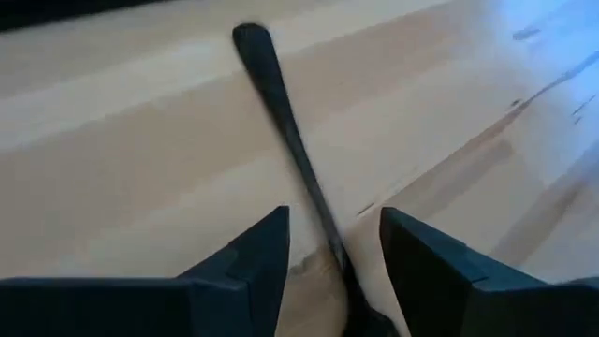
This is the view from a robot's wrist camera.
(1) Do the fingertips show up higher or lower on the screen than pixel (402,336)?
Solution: The fingertips are higher in the frame.
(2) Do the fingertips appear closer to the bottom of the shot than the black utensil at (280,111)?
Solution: Yes.
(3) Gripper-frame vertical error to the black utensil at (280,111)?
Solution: Move 3 cm up.
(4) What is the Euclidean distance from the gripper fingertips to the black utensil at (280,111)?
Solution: Around 6 cm to the black utensil at (280,111).
